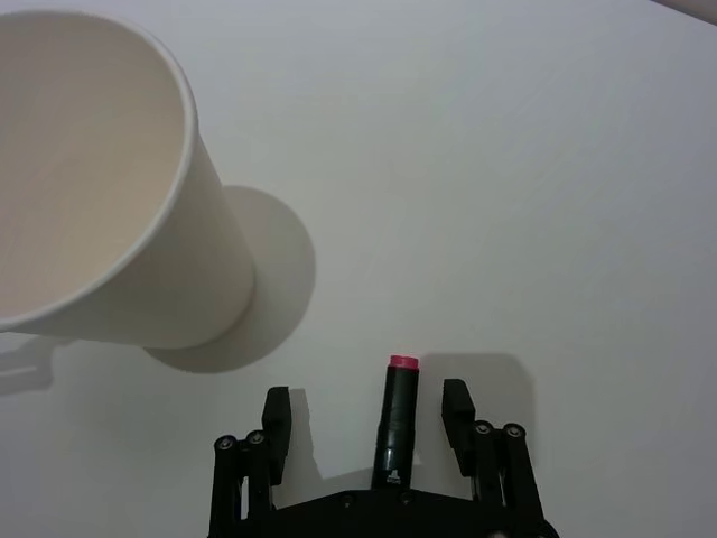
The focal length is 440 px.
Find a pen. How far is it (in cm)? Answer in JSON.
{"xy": [398, 421], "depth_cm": 18.0}
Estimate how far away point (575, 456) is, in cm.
19.7
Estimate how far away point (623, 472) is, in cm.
19.4
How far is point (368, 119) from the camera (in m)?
0.247
